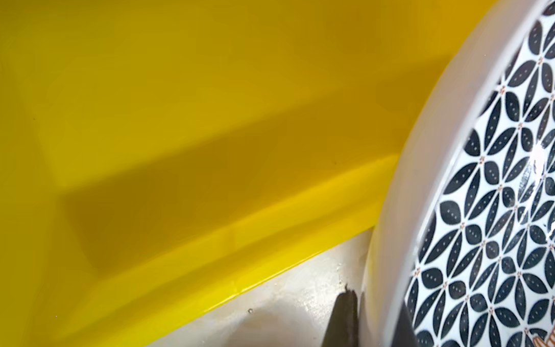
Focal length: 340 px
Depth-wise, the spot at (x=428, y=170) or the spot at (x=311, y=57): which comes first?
That's the spot at (x=428, y=170).
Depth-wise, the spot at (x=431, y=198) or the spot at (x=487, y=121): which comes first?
That's the spot at (x=431, y=198).
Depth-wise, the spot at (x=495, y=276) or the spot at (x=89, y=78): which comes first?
That's the spot at (x=495, y=276).
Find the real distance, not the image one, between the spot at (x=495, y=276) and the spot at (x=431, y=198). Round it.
Close to 0.13 m.
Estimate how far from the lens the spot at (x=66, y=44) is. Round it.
Around 0.27 m.
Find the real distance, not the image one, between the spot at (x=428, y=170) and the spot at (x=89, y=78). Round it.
Somewhere around 0.27 m.
